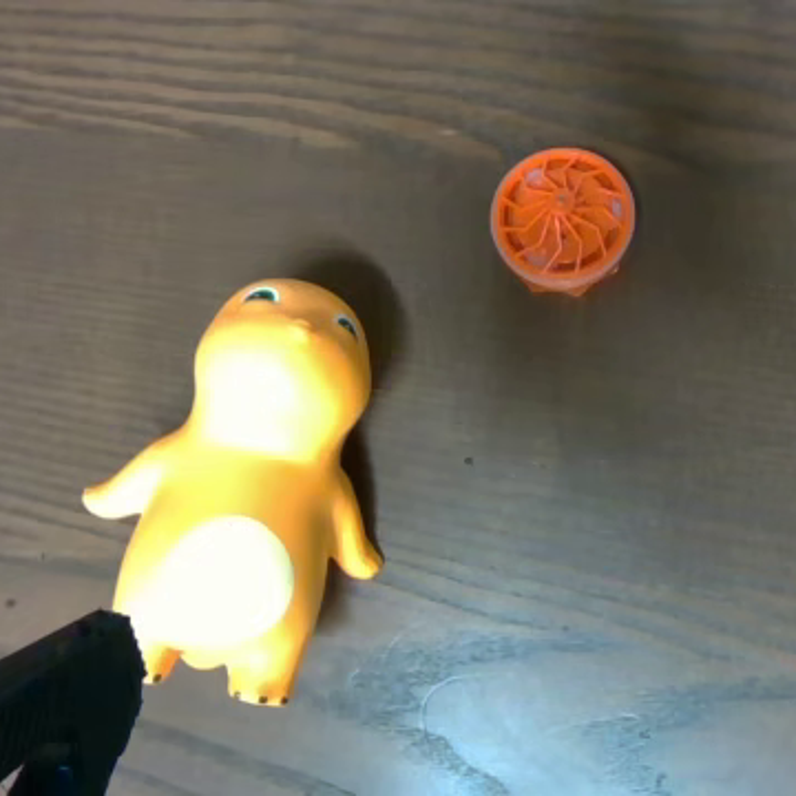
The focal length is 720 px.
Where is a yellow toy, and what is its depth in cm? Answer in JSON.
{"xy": [237, 489], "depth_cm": 22.7}
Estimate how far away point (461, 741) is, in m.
0.27
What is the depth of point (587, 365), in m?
0.27
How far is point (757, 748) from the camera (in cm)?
25.0
